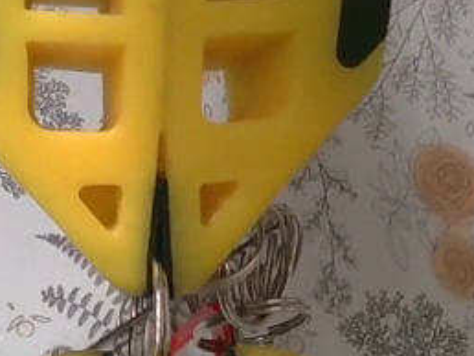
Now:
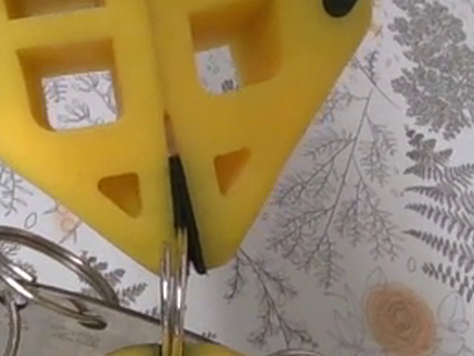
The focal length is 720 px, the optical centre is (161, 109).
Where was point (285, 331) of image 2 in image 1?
[324, 178]
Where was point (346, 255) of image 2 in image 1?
[399, 111]
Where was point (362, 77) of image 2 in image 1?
out of view
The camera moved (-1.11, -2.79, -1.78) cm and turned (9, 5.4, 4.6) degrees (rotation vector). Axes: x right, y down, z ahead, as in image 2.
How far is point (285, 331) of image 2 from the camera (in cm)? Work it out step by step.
In image 1: (324, 178)
Lens distortion: small
Corrected for the turn = (324, 178) rotated by (-9, -5.4, -4.6) degrees = (267, 282)
Parallax in y = 282 − 331 = -49 px
Pixels from centre = 282 − 109 = 173 px
Depth = (focal length × move down − pixels from centre × move ahead) / parallax = (720 × (-2.79) − 173 × (-1.78)) / (-49) = (-2008.8 − (-307.94)) / (-49) = -1700.86 / (-49) = 34.7 cm
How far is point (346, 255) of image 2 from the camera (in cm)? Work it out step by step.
In image 1: (399, 111)
Lens distortion: small
Corrected for the turn = (399, 111) rotated by (-9, -5.4, -4.6) degrees = (332, 207)
Parallax in y = 207 − 255 = -48 px
Pixels from centre = 207 − 109 = 98 px
Depth = (focal length × move down − pixels from centre × move ahead) / parallax = (720 × (-2.79) − 98 × (-1.78)) / (-48) = (-2008.8 − (-174.44)) / (-48) = -1834.36 / (-48) = 38.2 cm
